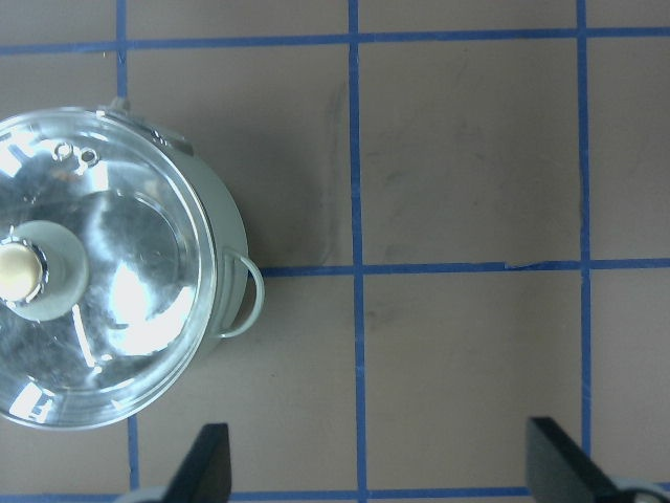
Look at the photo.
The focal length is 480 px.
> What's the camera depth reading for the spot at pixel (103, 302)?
about 38.0 cm
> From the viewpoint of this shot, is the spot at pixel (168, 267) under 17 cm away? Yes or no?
no
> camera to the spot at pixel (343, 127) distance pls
about 49.8 cm
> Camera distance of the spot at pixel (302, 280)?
about 50.8 cm
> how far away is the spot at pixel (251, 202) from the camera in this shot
about 50.3 cm
